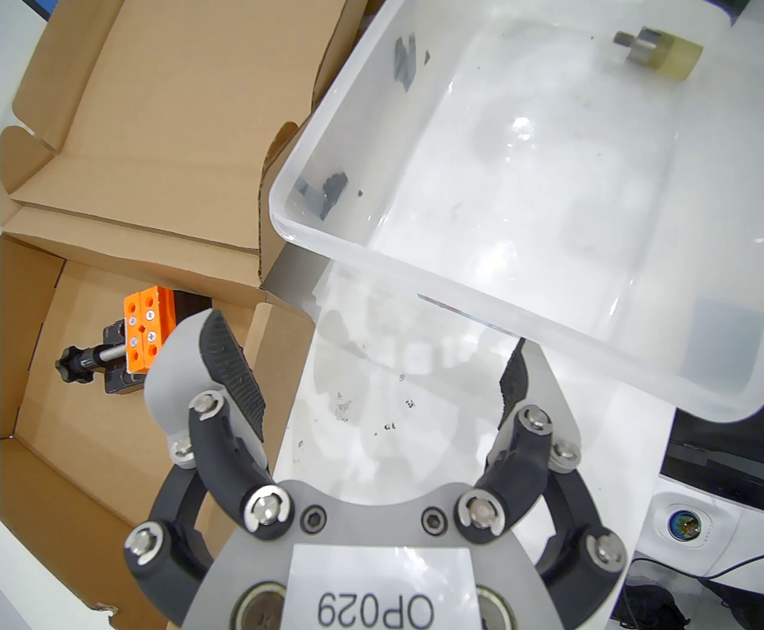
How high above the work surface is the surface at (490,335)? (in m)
It's 0.000 m up.
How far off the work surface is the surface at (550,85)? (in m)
Its height is 0.000 m.
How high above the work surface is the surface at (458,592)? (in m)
Its height is 0.143 m.
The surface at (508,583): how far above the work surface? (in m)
Its height is 0.139 m.
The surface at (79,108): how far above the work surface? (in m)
It's 0.046 m up.
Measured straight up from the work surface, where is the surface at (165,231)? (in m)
Its height is 0.063 m.
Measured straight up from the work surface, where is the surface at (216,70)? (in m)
It's 0.048 m up.
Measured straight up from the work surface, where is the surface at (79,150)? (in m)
Its height is 0.041 m.
